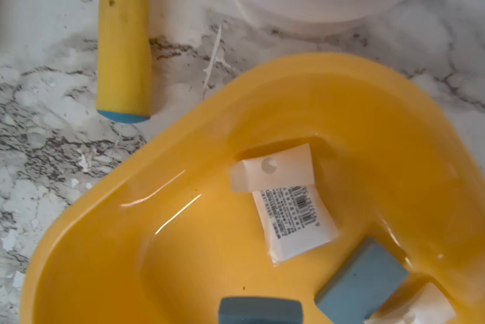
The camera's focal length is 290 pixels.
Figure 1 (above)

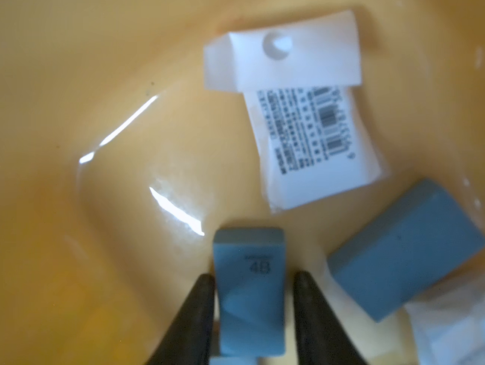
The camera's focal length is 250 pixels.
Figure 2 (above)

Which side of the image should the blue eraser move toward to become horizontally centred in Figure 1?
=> left
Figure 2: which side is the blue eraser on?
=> right
